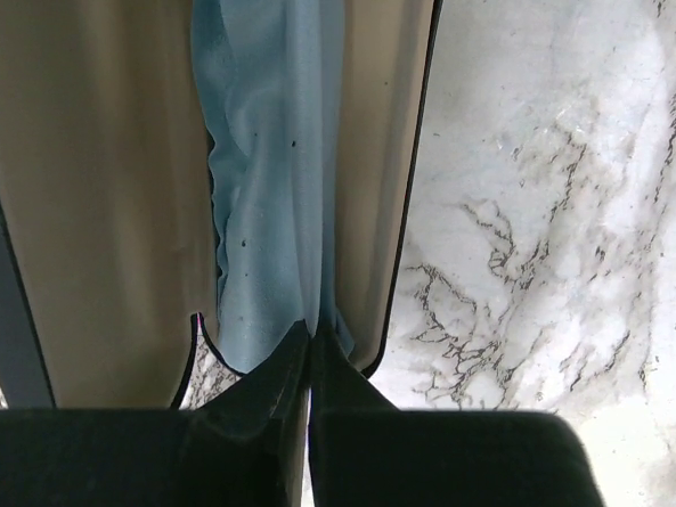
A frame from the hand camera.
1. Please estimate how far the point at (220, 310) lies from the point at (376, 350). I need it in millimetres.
58 mm
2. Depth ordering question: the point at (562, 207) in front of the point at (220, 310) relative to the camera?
Yes
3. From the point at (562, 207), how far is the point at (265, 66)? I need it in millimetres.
93 mm
